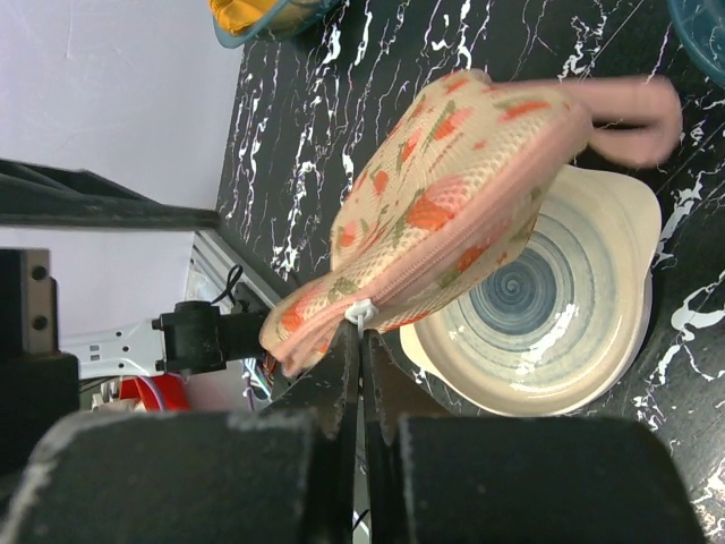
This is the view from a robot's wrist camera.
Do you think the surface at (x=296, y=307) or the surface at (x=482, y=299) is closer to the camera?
The surface at (x=296, y=307)
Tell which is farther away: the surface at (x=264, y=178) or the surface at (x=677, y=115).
The surface at (x=264, y=178)
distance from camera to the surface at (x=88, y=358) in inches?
Approx. 18.4 inches
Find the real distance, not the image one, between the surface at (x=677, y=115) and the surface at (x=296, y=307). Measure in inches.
Approx. 9.6 inches
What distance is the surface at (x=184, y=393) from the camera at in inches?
Approx. 33.4 inches
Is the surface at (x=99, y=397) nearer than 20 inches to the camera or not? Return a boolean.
False
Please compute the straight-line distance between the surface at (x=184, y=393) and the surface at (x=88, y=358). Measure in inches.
Approx. 16.1 inches
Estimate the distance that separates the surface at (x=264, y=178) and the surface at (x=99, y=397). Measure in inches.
Approx. 22.7 inches
